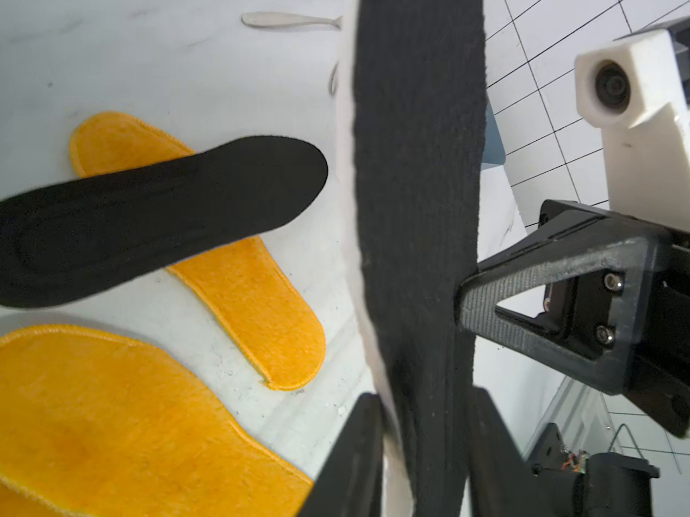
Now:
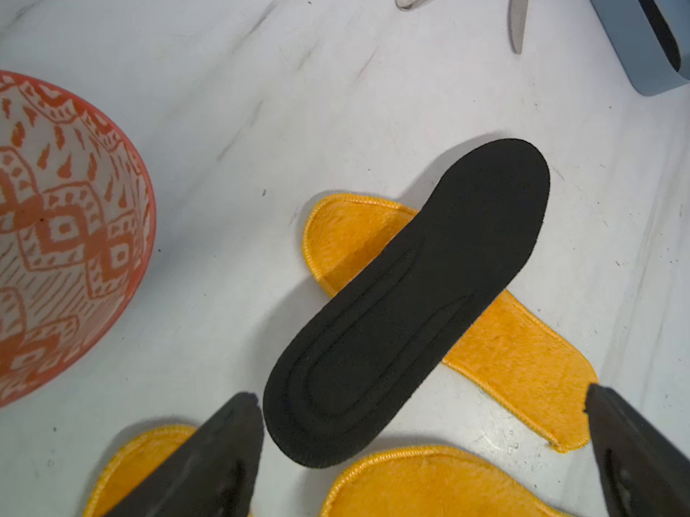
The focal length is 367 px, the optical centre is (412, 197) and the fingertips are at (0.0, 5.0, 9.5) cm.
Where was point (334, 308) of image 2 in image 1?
[83, 187]
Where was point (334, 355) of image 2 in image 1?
[63, 221]
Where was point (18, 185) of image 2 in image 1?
out of view
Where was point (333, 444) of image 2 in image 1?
[25, 292]
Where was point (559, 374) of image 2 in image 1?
[290, 323]
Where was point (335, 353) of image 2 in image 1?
[65, 221]
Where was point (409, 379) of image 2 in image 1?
[132, 267]
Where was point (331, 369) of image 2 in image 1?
[55, 232]
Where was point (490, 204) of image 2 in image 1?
[268, 175]
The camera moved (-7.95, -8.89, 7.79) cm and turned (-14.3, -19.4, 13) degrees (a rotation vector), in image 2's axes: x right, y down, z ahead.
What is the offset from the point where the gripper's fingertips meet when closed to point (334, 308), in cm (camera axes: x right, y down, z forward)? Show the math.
In image 1: (83, 187)
Lens distortion: small
Corrected for the turn = (83, 187) rotated by (14.3, 19.4, -13) degrees = (252, 154)
Disparity in y = 154 - 308 = -154 px
Pixels from centre = 154 - 197 = -43 px
Depth = (focal length × move down - pixels from centre × move ahead) / disparity = (367 × (-8.89) - (-43) × 7.79) / (-154) = (-3262.63 - (-334.97)) / (-154) = -2927.66 / (-154) = 19.0 cm
Right of the camera ≈ -4.1 cm
Down from the camera ≈ 5.4 cm
From the fingertips = (right, down, depth) - fingertips = (-4.1, 5.4, 19.0) - (0.0, 5.0, 9.5) = (-4.1, 0.4, 9.5) cm
Between the fingers? no
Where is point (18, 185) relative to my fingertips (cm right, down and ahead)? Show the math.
In image 1: out of view, so can't triangulate
Depth by eye ≈ 16.4 cm
Right of the camera = (x - centre x) × depth / focal length = (18 - 412) × 16.4 / 367 = -17.6 cm
Down from the camera = (y - centre y) × depth / focal length = (185 - 197) × 16.4 / 367 = -0.5 cm
From the fingertips = (right, down, depth) - fingertips = (-17.6, -0.5, 16.4) - (0.0, 5.0, 9.5) = (-17.6, -5.5, 6.9) cm
Between the fingers? no
